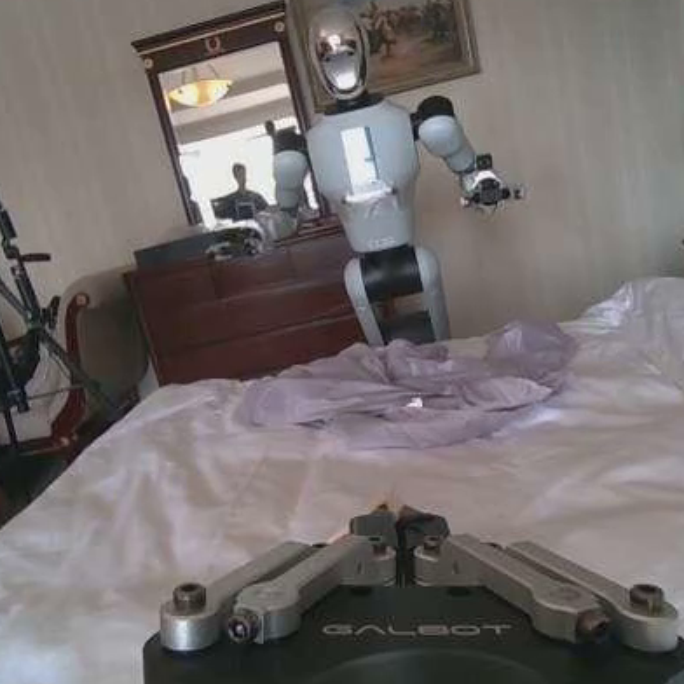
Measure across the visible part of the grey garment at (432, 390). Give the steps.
Real size ≈ 61.5 cm
Edges: (239, 418), (566, 371)
Size in pixels = √((566 - 239)² + (418 - 371)²) = 330 px
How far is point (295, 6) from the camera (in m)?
3.19
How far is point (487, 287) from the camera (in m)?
3.50
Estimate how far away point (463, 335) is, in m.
3.57
